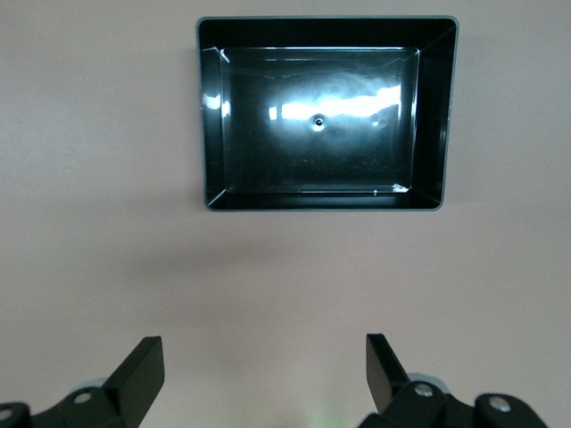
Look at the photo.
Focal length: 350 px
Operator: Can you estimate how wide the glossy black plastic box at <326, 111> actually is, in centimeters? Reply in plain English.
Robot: The breadth of the glossy black plastic box at <326, 111> is about 33.3 centimeters.
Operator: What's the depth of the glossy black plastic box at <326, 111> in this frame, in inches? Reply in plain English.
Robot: The z-distance from the camera to the glossy black plastic box at <326, 111> is 20.8 inches.
